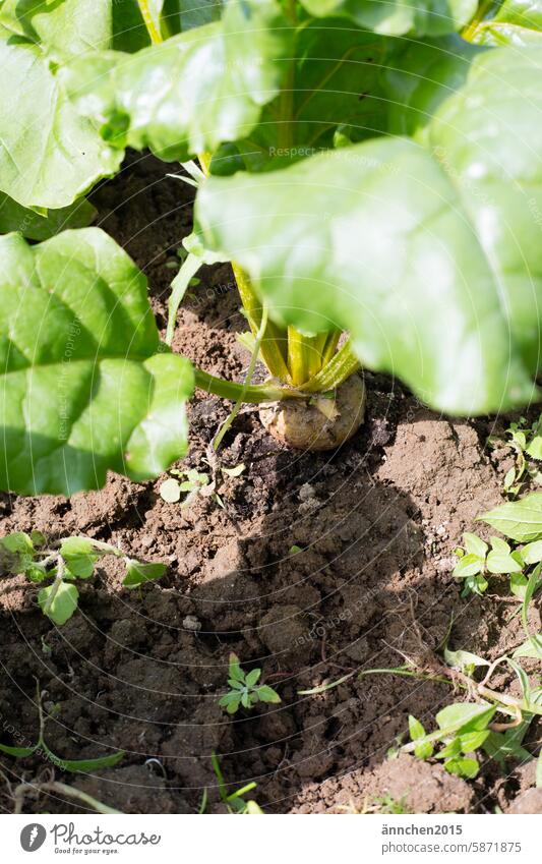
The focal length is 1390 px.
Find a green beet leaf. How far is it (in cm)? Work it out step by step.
Location: (373, 267)
Endpoints: (212, 178), (532, 389)
Size in the image = sqrt((532 - 212)**2 + (389 - 178)**2) = 383 px
Real size ~ 15.0 cm
Distance = focal length * real size / size in the image = 1390 * 15.0 / 383 = 54.4 cm
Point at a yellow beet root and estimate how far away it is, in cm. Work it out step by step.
Location: (317, 418)
Endpoints: (267, 430), (364, 405)
Size in the image = sqrt((364 - 267)**2 + (430 - 405)**2) = 100 px
Real size ~ 5.6 cm
Distance = focal length * real size / size in the image = 1390 * 5.6 / 100 = 77.8 cm
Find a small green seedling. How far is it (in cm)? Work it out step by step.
Location: (455, 737)
Endpoints: (415, 755), (495, 710)
Size in the image = sqrt((495 - 415)**2 + (755 - 710)**2) = 92 px
Real size ~ 4.3 cm
Distance = focal length * real size / size in the image = 1390 * 4.3 / 92 = 65.0 cm
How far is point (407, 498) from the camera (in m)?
0.76
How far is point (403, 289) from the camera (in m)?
0.54
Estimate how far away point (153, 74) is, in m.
0.57
